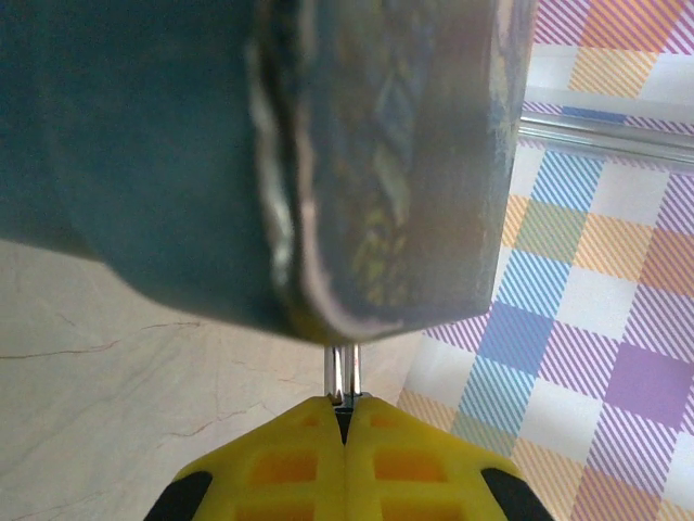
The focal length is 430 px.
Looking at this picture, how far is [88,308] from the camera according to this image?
0.116 meters

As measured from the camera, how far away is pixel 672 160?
61.6 cm

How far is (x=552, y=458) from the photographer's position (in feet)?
1.897

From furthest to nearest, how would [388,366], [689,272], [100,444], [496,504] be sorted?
[689,272]
[388,366]
[100,444]
[496,504]

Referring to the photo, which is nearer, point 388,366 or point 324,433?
point 324,433

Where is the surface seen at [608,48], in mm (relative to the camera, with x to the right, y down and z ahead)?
(329, -262, 516)

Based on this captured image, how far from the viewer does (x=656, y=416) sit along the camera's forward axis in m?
0.555

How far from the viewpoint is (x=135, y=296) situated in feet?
0.422

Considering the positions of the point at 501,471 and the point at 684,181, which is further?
the point at 684,181

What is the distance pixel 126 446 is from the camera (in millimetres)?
145

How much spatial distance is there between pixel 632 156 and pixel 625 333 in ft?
0.880

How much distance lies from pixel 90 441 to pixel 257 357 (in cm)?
8.5

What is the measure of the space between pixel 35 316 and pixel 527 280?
2.152ft

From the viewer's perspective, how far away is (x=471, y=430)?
61.8 centimetres

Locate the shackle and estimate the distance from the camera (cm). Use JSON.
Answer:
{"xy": [344, 376], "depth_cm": 9.1}

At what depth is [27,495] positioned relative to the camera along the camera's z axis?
0.116 meters

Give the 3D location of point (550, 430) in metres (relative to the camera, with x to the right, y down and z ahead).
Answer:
(0.292, 0.234, 0.588)

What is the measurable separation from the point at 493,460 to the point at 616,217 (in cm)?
69.9
